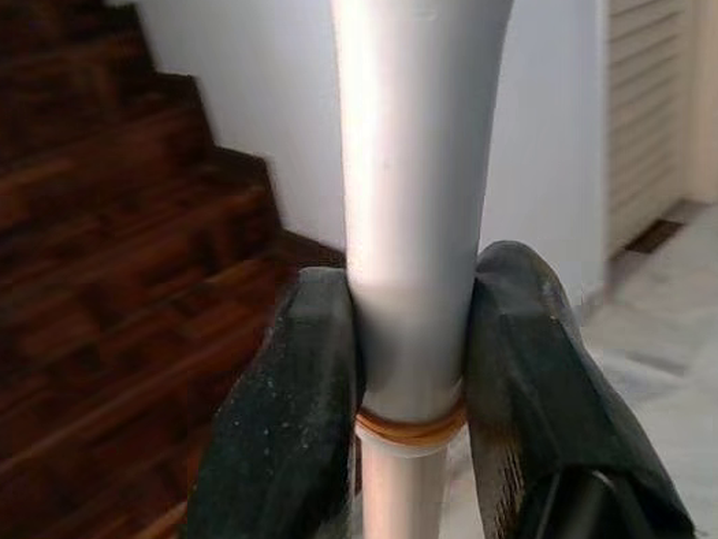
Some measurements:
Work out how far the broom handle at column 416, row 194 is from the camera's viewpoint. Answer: Approximately 74 millimeters.
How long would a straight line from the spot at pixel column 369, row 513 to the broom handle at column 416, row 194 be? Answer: Approximately 81 millimeters.
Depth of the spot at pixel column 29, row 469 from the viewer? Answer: Approximately 878 millimeters.
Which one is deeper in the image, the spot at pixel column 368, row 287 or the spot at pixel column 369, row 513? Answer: The spot at pixel column 369, row 513.
